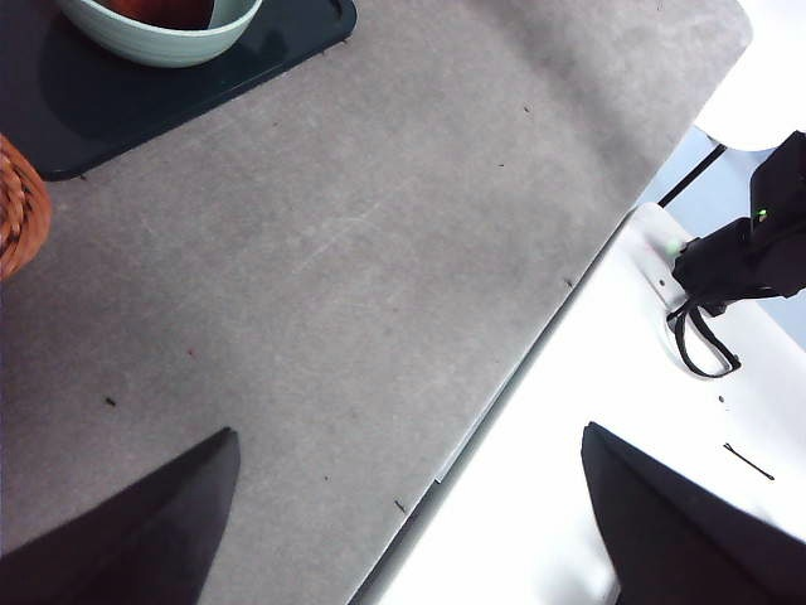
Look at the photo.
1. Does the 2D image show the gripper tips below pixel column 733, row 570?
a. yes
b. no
b
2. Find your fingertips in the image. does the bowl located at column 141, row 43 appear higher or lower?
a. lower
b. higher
b
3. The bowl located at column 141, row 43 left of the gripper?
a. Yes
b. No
a
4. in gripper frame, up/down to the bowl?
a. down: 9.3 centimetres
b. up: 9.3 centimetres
b
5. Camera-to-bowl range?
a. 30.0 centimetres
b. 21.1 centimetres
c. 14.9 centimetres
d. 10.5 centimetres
a
